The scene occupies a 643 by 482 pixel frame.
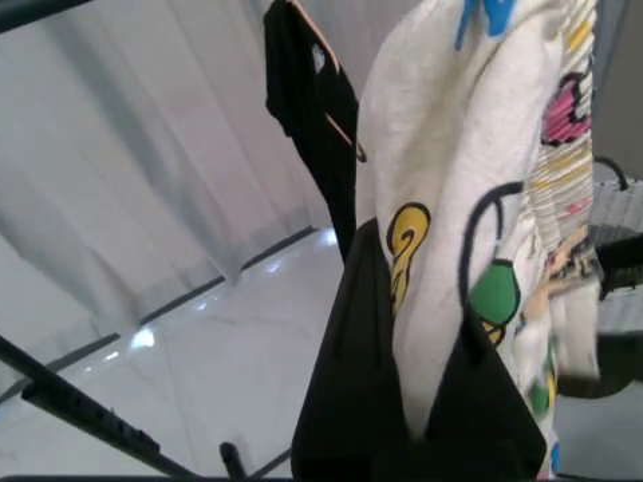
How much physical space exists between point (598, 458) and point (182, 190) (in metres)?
1.36

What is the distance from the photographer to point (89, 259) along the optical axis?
1.42 m

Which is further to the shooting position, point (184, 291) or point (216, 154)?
point (184, 291)

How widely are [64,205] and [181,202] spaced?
0.32 m

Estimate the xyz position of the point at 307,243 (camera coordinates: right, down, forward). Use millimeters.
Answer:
(-49, 9, 1709)

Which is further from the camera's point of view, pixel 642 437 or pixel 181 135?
pixel 181 135

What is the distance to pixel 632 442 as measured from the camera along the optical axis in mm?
966

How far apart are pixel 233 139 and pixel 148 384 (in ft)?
2.77

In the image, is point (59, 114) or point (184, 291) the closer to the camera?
point (59, 114)

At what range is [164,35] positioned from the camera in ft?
3.78

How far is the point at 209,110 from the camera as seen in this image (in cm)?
132.2

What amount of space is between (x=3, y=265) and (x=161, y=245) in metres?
0.43

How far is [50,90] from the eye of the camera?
3.614 feet

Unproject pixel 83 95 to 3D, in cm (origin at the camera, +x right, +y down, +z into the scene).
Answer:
(-60.0, -36.9, 114.3)

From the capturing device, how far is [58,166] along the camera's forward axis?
1.22 meters

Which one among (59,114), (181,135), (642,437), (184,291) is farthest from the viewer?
(184,291)

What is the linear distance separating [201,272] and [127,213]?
35.3 cm

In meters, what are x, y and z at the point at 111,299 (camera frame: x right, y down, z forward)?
(-0.697, 0.196, 1.503)

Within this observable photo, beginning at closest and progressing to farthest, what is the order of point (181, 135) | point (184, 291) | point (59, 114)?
point (59, 114), point (181, 135), point (184, 291)

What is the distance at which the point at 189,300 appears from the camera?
1.64m

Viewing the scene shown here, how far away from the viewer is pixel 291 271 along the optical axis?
1.64m

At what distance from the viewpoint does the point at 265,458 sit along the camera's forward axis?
118.4cm

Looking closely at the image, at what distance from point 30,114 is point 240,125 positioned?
541 millimetres
